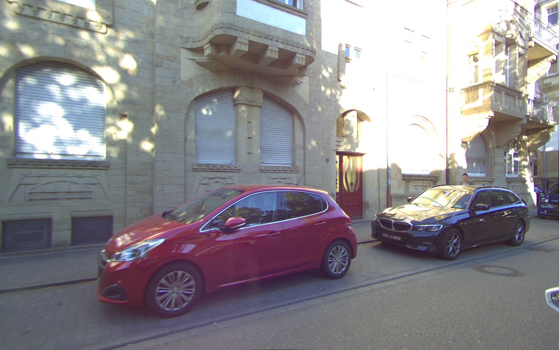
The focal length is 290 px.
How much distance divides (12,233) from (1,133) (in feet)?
6.09

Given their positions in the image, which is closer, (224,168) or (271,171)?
(224,168)

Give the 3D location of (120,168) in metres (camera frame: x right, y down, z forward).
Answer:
(-3.55, -0.18, 6.34)

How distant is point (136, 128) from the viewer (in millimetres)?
6405

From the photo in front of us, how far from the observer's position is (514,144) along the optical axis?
15.9 m

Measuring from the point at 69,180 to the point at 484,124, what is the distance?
16.3 meters

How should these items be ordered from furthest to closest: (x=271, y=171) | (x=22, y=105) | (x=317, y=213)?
(x=271, y=171)
(x=22, y=105)
(x=317, y=213)

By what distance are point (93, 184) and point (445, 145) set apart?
12832mm

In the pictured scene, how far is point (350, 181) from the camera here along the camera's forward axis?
10.3 m

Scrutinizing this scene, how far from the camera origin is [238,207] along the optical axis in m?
5.23

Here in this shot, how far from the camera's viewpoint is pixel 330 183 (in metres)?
9.39

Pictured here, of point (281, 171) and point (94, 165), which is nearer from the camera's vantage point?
point (94, 165)

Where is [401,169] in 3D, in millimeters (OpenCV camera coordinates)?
(4790, -296, 11499)

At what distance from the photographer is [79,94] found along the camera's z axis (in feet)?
20.1

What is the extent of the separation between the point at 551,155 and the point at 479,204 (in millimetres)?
21086

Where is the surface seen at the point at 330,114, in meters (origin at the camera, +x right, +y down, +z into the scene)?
(1.58, -1.95, 9.30)

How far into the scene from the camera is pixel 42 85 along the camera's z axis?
5.84 metres

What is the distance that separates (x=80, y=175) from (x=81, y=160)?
0.30 meters

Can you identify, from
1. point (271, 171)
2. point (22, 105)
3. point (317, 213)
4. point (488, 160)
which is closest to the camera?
point (317, 213)

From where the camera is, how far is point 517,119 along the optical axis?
43.4ft

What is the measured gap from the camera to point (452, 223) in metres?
6.16

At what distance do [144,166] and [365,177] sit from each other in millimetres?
7282
